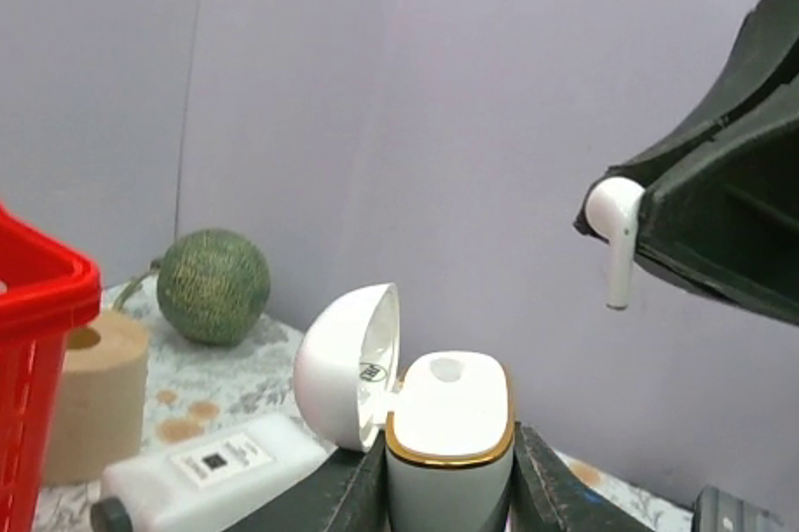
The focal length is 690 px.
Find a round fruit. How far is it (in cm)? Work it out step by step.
Location: (213, 278)
Edges: (213, 229), (213, 344)
Size in the image = 344 - 229 = 115 px
Real size ≈ 12.1 cm
Distance = focal length * real size / size in the image = 690 * 12.1 / 115 = 72.6 cm
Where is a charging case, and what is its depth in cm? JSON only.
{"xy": [445, 417], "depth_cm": 12.2}
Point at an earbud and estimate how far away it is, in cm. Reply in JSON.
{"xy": [613, 204], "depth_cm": 16.4}
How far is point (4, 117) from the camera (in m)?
0.632
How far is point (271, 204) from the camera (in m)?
0.846
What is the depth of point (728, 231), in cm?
18.8
